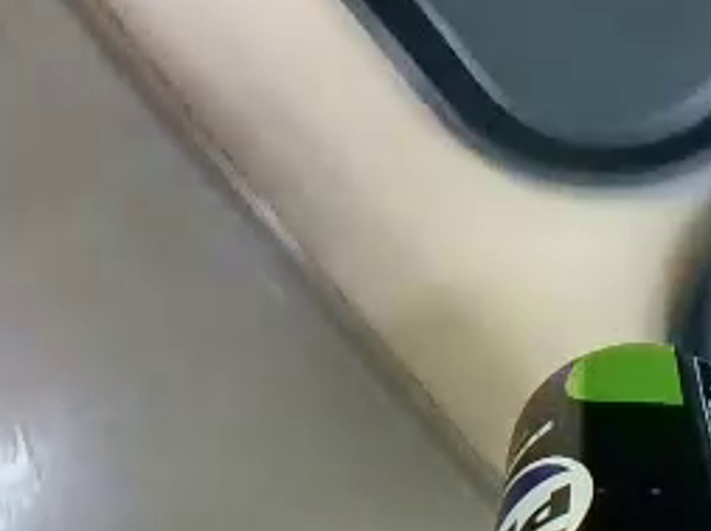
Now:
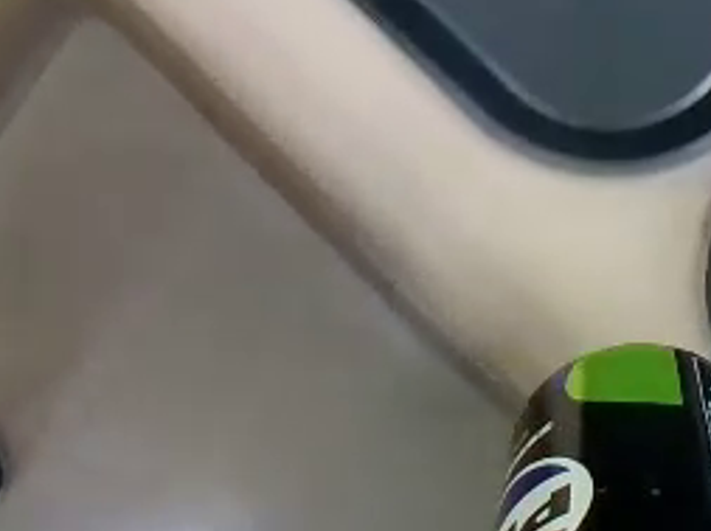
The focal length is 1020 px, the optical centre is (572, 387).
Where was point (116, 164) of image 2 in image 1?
[3, 107]
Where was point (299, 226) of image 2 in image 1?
[209, 203]
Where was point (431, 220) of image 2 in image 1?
[362, 214]
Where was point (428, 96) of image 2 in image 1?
[377, 74]
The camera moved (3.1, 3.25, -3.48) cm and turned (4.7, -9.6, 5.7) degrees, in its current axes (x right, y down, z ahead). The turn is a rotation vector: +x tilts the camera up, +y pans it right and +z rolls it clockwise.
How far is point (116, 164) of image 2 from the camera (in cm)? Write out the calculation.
In image 1: (3, 107)
Lens distortion: too large to triangulate
Depth by eye ≈ 32.4 cm
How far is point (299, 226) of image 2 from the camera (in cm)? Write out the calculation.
In image 1: (209, 203)
Lens distortion: too large to triangulate
Depth by eye ≈ 32.8 cm
